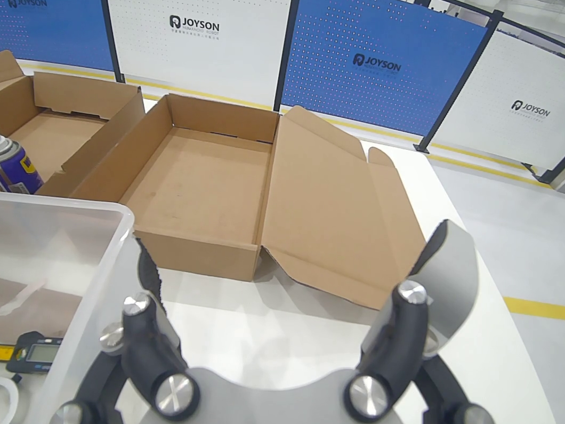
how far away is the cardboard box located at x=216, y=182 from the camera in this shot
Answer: Looks like 0.415 m.
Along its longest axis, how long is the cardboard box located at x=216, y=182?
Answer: 0.482 m.
